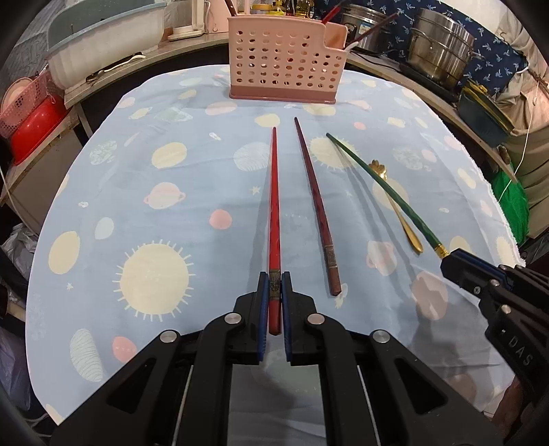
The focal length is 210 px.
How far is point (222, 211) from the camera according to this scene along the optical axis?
18.2 centimetres

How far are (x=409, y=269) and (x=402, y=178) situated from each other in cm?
12.4

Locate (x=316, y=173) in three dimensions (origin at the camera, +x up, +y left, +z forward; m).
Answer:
(0.052, -0.044, 0.217)

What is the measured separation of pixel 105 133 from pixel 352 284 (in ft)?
1.332

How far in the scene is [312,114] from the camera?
286mm

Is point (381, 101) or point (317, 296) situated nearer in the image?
point (317, 296)

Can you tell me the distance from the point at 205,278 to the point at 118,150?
9.14 inches

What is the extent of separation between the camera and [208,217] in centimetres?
17.8

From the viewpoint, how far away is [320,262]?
0.163 metres

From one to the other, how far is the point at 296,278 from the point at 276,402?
9.5cm

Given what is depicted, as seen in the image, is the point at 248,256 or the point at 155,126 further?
the point at 155,126

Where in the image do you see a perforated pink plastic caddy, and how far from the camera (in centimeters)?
(281, 65), 25.5 centimeters

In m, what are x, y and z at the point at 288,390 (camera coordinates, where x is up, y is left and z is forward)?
(-0.112, -0.009, 0.108)

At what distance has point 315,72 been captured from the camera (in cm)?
26.7

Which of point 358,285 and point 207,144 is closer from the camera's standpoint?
point 358,285

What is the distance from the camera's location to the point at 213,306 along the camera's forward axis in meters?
0.138

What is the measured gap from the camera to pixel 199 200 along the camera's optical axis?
187 millimetres

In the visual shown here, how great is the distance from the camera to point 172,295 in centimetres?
13.8

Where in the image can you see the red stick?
(274, 213)

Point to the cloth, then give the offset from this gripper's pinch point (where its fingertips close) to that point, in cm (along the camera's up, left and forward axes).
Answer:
(164, 206), offset (5.0, 10.4, 5.0)
